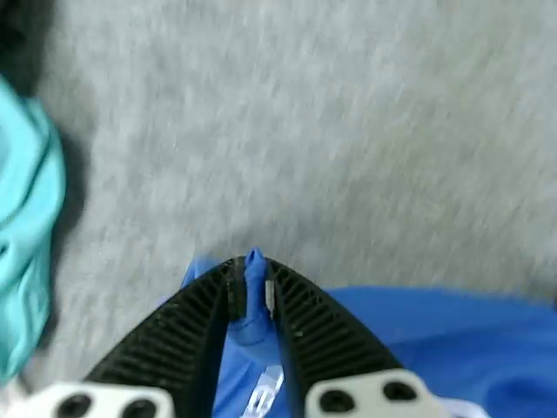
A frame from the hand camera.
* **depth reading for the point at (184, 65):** 22.4 centimetres.
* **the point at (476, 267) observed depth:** 24.0 centimetres.
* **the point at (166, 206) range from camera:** 22.7 centimetres.
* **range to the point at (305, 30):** 22.7 centimetres.
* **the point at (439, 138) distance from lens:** 23.5 centimetres.
